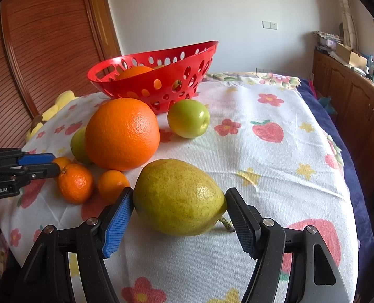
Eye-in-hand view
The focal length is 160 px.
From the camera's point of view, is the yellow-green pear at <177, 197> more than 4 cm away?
Yes.
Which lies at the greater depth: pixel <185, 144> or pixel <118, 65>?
Pixel <118, 65>.
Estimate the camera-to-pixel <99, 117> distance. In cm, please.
13 cm.
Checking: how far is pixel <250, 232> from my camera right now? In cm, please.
7 cm.
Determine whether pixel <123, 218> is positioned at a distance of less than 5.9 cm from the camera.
No.
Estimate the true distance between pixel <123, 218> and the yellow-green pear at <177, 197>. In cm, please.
4 cm.
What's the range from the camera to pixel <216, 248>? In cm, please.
11 cm.
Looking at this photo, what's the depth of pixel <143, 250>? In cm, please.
11 cm.
